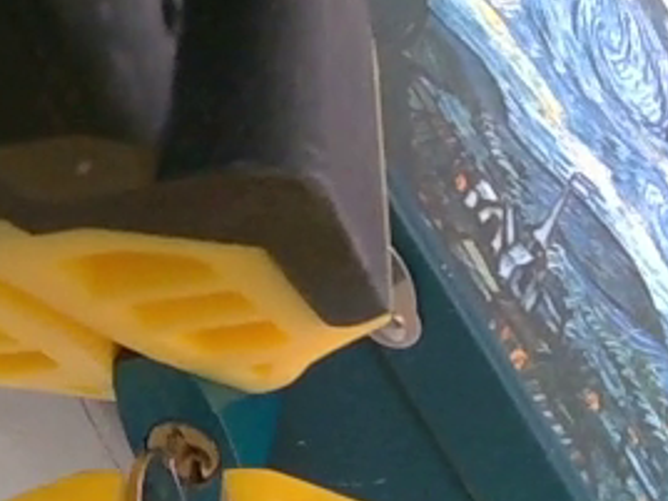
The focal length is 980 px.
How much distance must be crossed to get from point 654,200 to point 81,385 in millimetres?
123

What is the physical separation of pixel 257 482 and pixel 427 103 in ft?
0.237

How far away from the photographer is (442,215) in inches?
5.45

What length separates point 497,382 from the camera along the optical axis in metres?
0.139

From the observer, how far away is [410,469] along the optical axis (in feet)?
0.498

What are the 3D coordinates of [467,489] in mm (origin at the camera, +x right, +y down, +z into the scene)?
(18, 34, 149)

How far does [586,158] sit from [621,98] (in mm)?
24

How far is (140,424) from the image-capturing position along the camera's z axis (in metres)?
0.103

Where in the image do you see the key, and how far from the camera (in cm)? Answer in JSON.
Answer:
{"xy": [170, 499], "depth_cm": 10.2}

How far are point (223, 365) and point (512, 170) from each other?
0.077m

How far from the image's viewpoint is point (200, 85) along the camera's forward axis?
0.052 m

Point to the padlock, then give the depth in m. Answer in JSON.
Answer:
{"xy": [210, 422], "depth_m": 0.101}

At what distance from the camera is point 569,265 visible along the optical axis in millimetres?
159

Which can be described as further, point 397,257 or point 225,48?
point 397,257

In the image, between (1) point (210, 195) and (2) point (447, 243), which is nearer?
(1) point (210, 195)

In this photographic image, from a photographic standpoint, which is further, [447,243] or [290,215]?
[447,243]

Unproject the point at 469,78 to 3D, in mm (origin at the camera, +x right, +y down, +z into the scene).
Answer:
(20, -27, 154)

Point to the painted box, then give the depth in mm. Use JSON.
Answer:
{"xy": [574, 173], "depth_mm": 170}

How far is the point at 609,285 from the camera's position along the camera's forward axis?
167 mm

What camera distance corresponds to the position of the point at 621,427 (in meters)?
0.156
